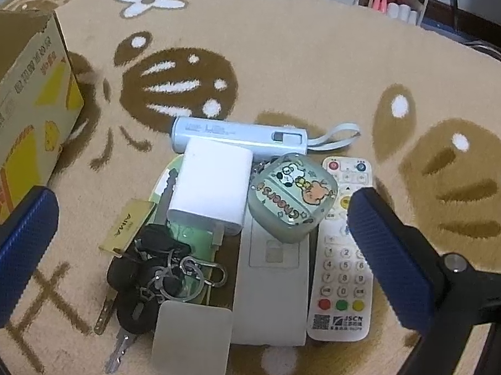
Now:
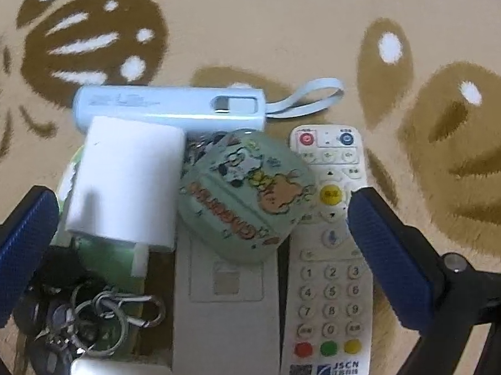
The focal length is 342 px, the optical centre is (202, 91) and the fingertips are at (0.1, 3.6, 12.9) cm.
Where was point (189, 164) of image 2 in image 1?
[254, 174]
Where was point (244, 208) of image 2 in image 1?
[292, 199]
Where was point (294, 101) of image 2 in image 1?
[326, 138]
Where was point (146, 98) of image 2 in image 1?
[226, 129]
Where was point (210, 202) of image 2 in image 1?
[270, 194]
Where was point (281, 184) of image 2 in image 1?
[316, 187]
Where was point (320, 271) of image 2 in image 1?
[338, 251]
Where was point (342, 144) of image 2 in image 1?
[357, 170]
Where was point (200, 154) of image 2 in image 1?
[261, 169]
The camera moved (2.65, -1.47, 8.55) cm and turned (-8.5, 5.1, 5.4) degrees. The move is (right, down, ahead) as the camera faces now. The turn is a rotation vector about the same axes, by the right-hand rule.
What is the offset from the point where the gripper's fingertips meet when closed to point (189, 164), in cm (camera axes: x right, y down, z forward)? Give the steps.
Same point in image 1: (254, 174)
Lens distortion: small
With the camera's turn undone = (254, 174) rotated by (8.5, -5.1, -5.4) degrees = (227, 118)
Shift in y = 118 - 164 = -46 px
Pixels from centre = 118 - 91 = 27 px
Depth = (focal length * move down - pixels from centre * move ahead) / shift = (342 * (-1.47) - 27 * 8.55) / (-46) = (-502.74 - 230.85) / (-46) = -733.59 / (-46) = 15.9 cm
Right of the camera = (x - centre x) * depth / focal length = (189 - 202) * 15.9 / 342 = -0.6 cm
Down from the camera = (y - centre y) * depth / focal length = (164 - 91) * 15.9 / 342 = 3.4 cm
From the fingertips = (right, down, depth) - fingertips = (-0.6, 3.4, 15.9) - (0.1, 3.6, 12.9) = (-0.7, -0.2, 3.0) cm
Is that point where the fingertips would close? no
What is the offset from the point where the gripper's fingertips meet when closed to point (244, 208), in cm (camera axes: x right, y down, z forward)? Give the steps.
Same point in image 1: (292, 199)
Lens distortion: small
With the camera's turn undone = (292, 199) rotated by (8.5, -5.1, -5.4) degrees = (265, 137)
Shift in y = 137 - 208 = -71 px
Pixels from centre = 137 - 91 = 46 px
Depth = (focal length * move down - pixels from centre * move ahead) / shift = (342 * (-1.47) - 46 * 8.55) / (-71) = (-502.74 - 393.3) / (-71) = -896.04 / (-71) = 12.6 cm
Right of the camera ~ 1.6 cm
Down from the camera ~ 4.5 cm
From the fingertips = (right, down, depth) - fingertips = (1.6, 4.5, 12.6) - (0.1, 3.6, 12.9) = (1.5, 0.9, -0.3) cm
Is that point where the fingertips would close? yes
